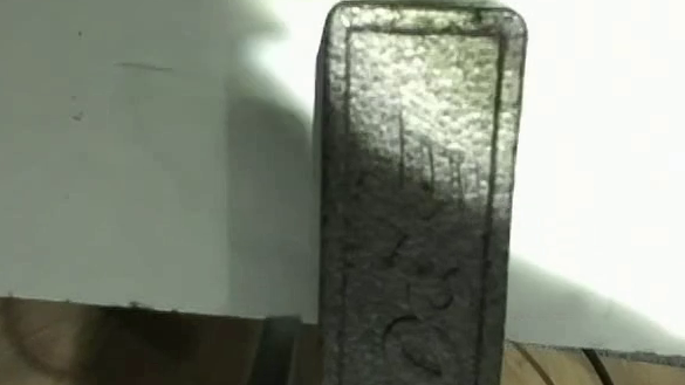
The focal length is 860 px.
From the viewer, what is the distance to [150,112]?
253 mm

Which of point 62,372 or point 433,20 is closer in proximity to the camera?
point 433,20

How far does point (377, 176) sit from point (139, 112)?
0.077m

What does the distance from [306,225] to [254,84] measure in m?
0.043

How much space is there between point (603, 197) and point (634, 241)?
16 mm

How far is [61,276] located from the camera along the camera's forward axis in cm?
26.1

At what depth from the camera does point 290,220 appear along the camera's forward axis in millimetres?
254

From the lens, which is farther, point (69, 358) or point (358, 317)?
point (69, 358)

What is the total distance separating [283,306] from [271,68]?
7.0 cm

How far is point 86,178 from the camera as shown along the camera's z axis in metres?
0.257

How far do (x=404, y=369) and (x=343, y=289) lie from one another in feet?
0.089

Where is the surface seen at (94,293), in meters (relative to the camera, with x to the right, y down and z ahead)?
(-0.074, 0.031, 0.261)

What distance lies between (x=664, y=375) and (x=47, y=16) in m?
1.124

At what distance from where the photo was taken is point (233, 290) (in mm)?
258

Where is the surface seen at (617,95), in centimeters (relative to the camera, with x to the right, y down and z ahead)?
(7.8, -2.7, 24.2)

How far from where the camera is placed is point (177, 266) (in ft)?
0.847

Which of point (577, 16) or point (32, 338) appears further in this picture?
point (32, 338)

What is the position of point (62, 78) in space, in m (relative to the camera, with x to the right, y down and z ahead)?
(-0.080, -0.032, 0.253)

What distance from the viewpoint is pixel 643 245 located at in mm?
248

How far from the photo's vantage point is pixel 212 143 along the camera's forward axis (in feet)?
0.829

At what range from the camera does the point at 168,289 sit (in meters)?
0.259
